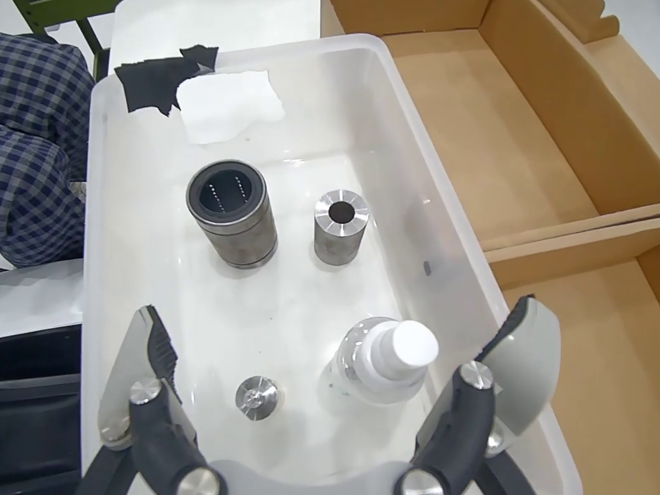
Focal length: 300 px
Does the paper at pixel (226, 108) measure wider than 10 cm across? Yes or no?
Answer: No.
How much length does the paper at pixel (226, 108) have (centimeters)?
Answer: Approximately 7.1 cm.
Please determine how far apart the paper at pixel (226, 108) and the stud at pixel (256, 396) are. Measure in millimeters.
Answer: Approximately 207 mm.
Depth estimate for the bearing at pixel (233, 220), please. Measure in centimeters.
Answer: Approximately 18.4 cm.
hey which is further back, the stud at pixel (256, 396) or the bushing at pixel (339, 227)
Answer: The bushing.
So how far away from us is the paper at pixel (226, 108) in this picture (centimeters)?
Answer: Approximately 22.2 cm.
